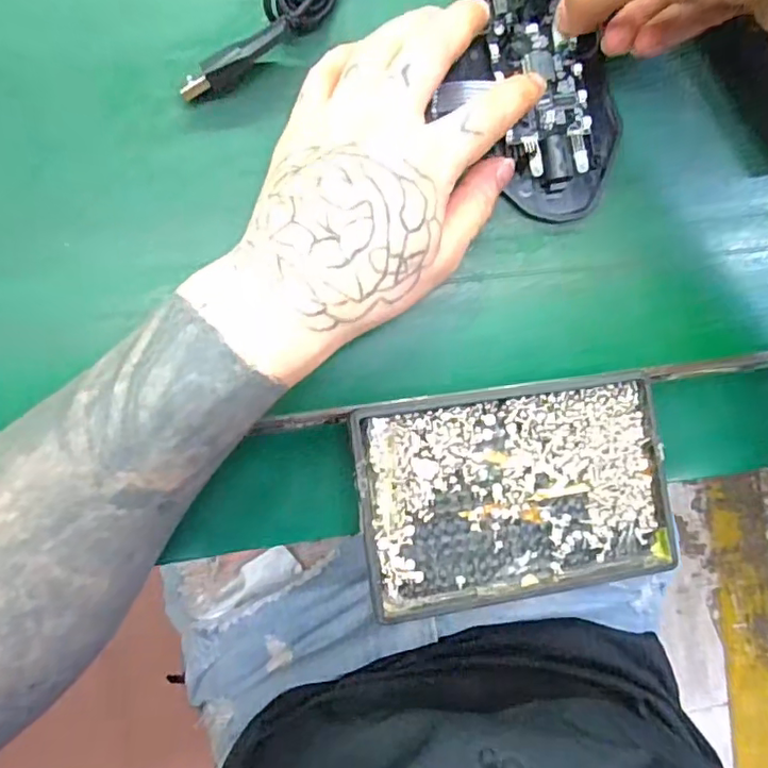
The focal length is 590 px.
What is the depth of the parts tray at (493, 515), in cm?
27.0
